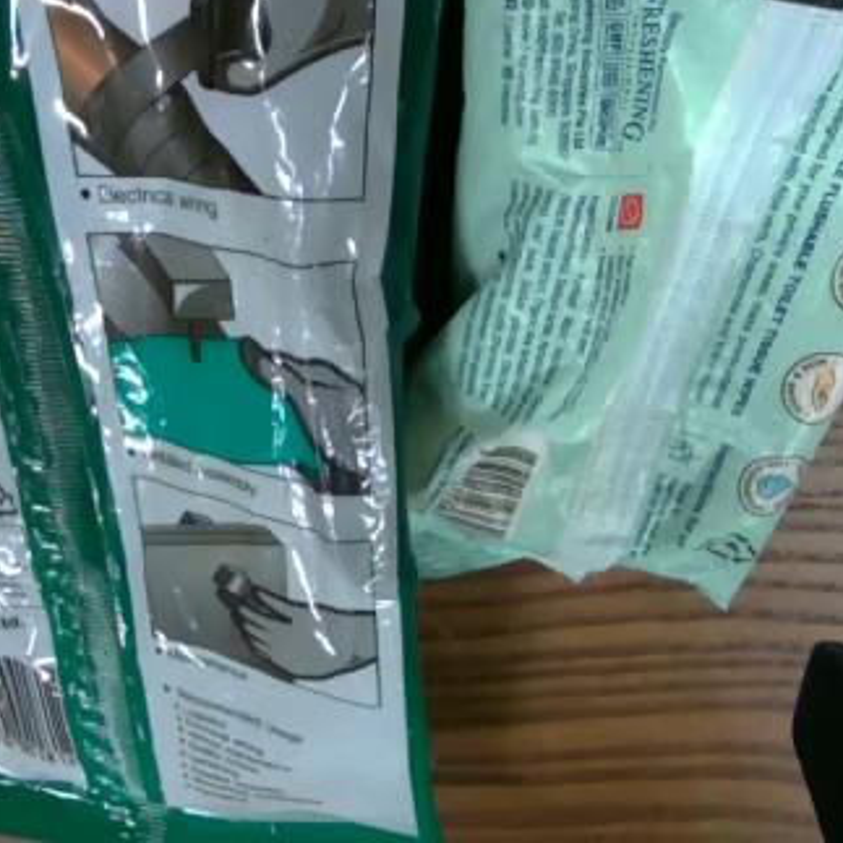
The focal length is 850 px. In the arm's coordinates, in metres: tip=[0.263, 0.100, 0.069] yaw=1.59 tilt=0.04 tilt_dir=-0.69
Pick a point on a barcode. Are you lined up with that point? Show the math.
Barcode: at (486, 491)
Where the gripper would land: (396, 467)
Error right in the image ≈ 0.016 m
Error up in the image ≈ -0.011 m
Image right, in the arm's axes = (cos(yaw), sin(yaw)) = (cos(1.59), sin(1.59)) = (-0.019, 1.000)
Image up, in the arm's axes = (-sin(yaw), cos(yaw)) = (-1.000, -0.019)
Move = error right × image right + error up × image up = 0.016 × (-0.019, 1.000) + (-0.011) × (-1.000, -0.019) = (0.011, 0.016) m
Target = tip + move = (0.263, 0.100) + (0.011, 0.016) = (0.274, 0.116) m
Distance to move = √(0.011² + 0.016²) = 0.019 m
Lined up (within 0.02 m)? 0.019 < 0.02, so yes
